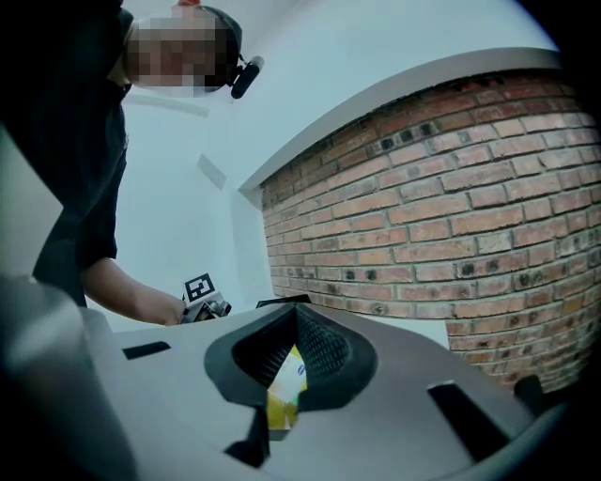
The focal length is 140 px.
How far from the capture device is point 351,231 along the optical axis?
1.577 feet

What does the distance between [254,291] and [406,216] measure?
797 mm

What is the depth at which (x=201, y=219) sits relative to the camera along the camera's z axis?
2.456 feet

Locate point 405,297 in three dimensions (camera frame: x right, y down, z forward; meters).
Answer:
(0.328, 0.188, 0.353)

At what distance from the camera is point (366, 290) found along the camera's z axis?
442 mm

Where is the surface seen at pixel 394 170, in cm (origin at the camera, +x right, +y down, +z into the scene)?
(29.9, -20.3, 36.5)

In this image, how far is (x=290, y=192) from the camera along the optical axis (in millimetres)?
695

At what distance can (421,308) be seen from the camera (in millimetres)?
316

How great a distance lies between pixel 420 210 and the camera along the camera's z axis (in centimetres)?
32.5

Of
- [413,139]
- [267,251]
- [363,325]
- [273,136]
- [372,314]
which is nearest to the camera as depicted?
[363,325]

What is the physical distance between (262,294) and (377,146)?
900mm

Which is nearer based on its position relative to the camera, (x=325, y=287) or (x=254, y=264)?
(x=325, y=287)

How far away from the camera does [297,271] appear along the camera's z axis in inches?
26.67

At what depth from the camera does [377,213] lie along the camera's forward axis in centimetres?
41.6

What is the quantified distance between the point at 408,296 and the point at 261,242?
2.503ft

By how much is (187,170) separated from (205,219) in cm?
35.5

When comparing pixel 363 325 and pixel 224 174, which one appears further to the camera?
pixel 224 174
